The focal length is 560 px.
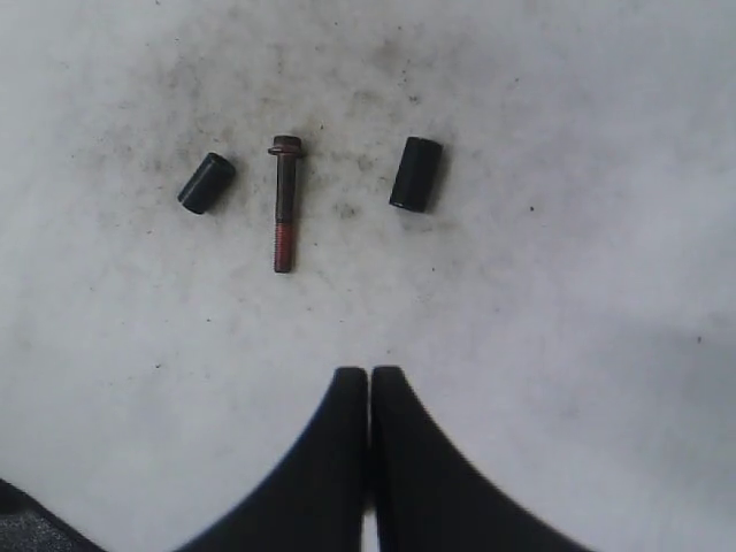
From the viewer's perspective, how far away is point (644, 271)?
22.9 centimetres

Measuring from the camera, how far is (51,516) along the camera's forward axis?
0.384 metres

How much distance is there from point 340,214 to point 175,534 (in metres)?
0.213

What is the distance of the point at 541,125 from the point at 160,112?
0.788 feet

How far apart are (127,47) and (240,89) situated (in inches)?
4.20

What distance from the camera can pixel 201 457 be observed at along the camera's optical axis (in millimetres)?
329

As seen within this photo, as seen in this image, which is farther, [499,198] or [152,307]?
[152,307]

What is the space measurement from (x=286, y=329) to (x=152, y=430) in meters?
0.117

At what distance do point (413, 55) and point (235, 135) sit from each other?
0.117m

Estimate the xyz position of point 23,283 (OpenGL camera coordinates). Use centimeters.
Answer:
(-25.2, -2.4, -41.5)

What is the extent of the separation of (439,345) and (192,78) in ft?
0.741

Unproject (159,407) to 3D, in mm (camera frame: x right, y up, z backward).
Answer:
(-128, -96, -346)

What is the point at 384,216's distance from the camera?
11.23 inches

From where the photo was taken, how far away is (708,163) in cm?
22.2

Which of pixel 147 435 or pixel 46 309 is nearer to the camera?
pixel 147 435

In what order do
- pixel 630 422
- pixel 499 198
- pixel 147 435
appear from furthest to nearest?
pixel 147 435, pixel 499 198, pixel 630 422

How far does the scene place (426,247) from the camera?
27.4 cm

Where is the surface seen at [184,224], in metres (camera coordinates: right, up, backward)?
(-0.113, 0.016, -0.348)

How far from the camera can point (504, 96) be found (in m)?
0.262

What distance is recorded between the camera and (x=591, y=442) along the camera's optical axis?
23.4 centimetres

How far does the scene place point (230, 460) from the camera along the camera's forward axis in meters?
0.319

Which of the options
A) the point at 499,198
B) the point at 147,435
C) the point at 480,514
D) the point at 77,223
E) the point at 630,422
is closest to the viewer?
the point at 480,514

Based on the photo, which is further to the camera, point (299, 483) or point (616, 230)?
point (616, 230)
